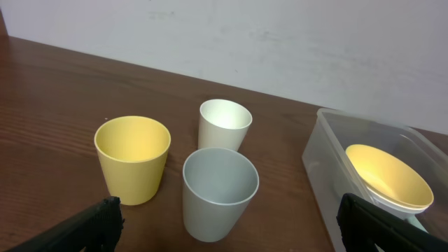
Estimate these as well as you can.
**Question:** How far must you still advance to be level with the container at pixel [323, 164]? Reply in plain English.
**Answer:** That'd be 7.6in.

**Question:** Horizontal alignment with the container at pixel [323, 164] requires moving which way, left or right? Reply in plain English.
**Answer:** Right!

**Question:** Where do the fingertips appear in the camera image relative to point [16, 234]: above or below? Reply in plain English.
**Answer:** In the camera image, the fingertips are above point [16, 234].

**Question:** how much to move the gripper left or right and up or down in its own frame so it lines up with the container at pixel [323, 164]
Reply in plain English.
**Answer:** Go 5.5in right and 4.6in down.

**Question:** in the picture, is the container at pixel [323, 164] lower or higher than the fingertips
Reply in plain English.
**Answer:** The container at pixel [323, 164] is higher in the picture.

